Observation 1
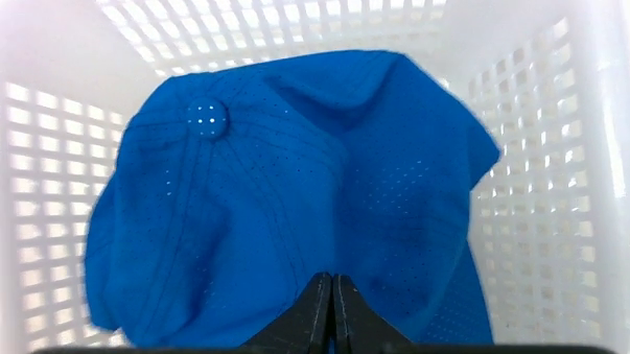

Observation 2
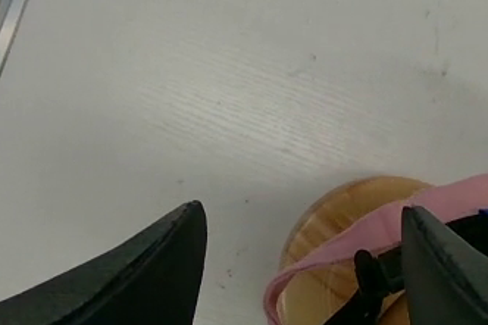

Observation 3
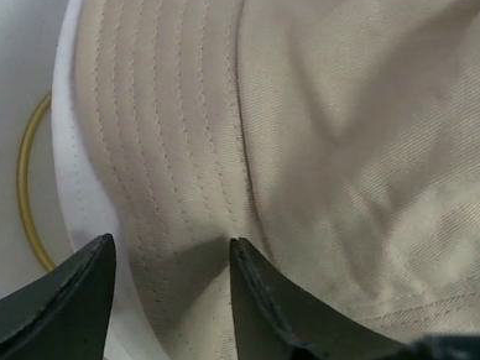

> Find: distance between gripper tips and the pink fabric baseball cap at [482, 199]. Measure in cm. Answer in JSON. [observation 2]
{"answer_cm": 9.5}
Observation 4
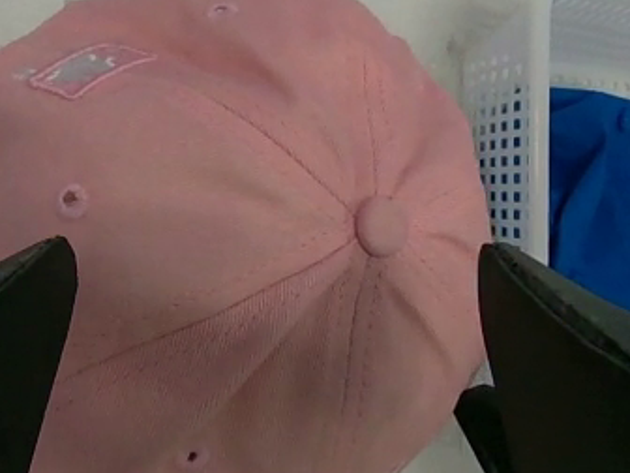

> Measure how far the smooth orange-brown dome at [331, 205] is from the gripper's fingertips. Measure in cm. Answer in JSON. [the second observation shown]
{"answer_cm": 24.3}
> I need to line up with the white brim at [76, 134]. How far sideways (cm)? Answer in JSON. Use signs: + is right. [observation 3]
{"right_cm": -2.9}
